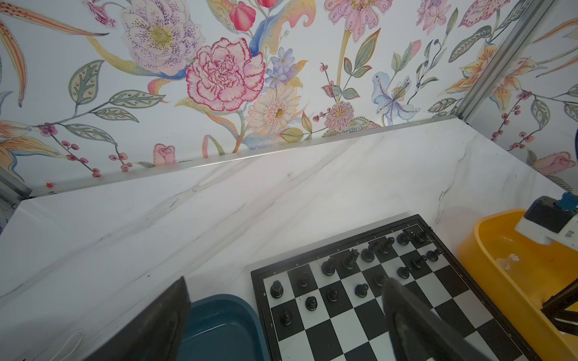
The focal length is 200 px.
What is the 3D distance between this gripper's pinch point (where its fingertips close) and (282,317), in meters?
0.20

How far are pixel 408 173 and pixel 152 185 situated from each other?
568 millimetres

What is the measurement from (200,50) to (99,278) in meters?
0.38

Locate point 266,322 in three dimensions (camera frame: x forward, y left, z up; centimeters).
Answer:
(26.1, 2.5, -17.6)

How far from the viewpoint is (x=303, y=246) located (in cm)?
34.8

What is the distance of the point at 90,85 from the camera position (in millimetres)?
343

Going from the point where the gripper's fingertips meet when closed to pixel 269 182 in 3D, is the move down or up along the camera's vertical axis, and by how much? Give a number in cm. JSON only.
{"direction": "up", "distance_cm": 3.7}

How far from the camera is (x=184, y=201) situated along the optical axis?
398 millimetres

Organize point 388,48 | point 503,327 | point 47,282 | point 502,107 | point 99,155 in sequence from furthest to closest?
point 502,107
point 388,48
point 99,155
point 47,282
point 503,327

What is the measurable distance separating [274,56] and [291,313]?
0.42 metres

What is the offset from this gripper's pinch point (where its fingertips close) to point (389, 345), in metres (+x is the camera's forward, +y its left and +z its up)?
(0.156, -0.129, -0.146)

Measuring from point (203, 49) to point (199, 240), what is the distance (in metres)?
0.32

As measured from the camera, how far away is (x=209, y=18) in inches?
13.36

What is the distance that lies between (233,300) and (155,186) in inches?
11.91

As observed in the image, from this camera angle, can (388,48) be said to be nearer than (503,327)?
No

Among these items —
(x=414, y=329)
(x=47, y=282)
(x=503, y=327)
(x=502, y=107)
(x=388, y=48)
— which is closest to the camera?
(x=414, y=329)

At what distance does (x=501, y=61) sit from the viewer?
56.8 cm

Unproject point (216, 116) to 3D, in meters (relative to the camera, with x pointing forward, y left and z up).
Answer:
(0.450, 0.154, 0.123)

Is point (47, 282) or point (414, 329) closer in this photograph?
point (414, 329)

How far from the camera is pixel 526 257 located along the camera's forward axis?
350 mm

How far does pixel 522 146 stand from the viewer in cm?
57.8

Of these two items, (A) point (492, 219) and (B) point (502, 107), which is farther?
(B) point (502, 107)

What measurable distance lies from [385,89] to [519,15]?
0.35 metres

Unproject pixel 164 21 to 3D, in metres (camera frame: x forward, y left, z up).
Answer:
(0.323, 0.194, 0.230)

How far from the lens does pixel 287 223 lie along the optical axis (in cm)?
37.7

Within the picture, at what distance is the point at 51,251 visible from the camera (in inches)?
12.78

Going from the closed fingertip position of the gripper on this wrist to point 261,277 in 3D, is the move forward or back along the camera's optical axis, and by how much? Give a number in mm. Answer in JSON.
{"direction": "forward", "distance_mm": 200}
